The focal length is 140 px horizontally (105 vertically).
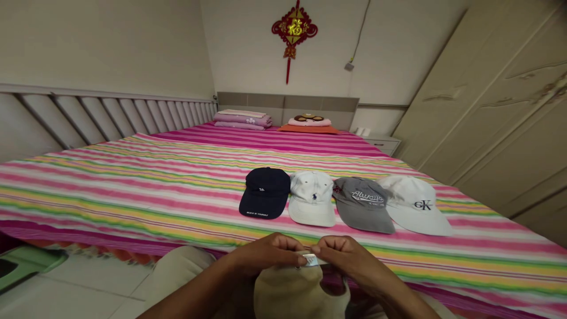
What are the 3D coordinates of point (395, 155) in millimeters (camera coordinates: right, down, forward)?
(1788, -116, 2104)

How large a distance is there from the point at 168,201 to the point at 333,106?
2.229 metres

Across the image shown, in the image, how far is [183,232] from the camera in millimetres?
398

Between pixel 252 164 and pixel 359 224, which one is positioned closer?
pixel 359 224

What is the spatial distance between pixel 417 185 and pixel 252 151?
2.714 ft

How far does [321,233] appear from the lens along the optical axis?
1.262 ft

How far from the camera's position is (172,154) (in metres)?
0.835

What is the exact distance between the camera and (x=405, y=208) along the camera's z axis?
18.04 inches

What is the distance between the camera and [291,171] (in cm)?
70.2

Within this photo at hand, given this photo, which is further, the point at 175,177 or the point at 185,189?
the point at 175,177

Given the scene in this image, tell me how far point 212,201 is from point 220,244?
6.73 inches

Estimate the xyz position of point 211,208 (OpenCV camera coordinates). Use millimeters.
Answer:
(-215, 204, 456)

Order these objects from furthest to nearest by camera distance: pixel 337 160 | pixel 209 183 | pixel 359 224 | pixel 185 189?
pixel 337 160
pixel 209 183
pixel 185 189
pixel 359 224

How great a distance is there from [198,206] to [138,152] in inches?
29.03

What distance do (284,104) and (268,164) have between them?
162.4 cm

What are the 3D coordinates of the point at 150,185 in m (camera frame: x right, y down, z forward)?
(-0.490, 0.128, 0.539)

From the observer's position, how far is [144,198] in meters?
0.475

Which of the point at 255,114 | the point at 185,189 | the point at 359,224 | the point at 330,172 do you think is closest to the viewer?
the point at 359,224

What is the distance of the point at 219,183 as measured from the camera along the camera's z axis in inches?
23.24

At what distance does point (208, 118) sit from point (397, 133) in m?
2.753

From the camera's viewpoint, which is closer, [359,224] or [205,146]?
[359,224]

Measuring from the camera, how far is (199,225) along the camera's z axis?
15.95 inches

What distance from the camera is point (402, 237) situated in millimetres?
394
